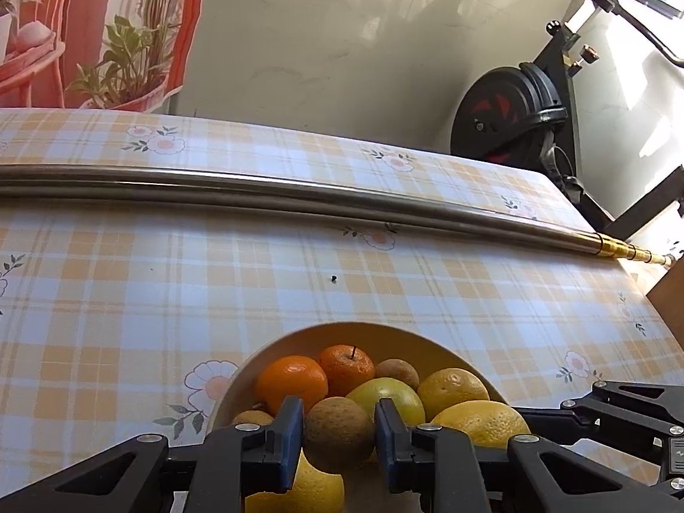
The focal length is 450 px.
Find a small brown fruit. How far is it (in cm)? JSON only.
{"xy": [339, 433], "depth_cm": 12.9}
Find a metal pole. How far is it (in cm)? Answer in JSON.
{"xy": [226, 189], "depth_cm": 34.6}
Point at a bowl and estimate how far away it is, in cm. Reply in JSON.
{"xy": [286, 344], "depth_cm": 25.6}
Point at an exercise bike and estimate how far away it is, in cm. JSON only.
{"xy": [518, 117], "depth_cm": 117.9}
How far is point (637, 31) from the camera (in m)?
0.984
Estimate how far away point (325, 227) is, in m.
0.385
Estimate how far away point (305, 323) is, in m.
0.306
